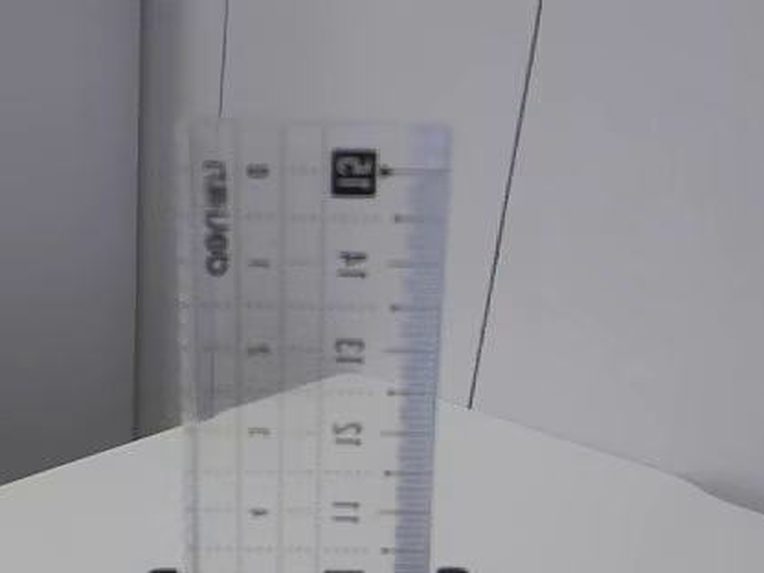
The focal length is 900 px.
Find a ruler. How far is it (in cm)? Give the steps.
Position in the image: (313, 224)
Opposite edges: (188, 498), (429, 505)
Apparent span = √((429 - 188)² + (505 - 498)²) = 241 px
Physical span ≈ 3.0 cm
Distance = focal length · physical span / apparent span = 900 · 3.0 / 241 = 11.2 cm
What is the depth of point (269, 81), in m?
1.022
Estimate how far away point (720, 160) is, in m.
0.773
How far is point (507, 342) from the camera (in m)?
0.941
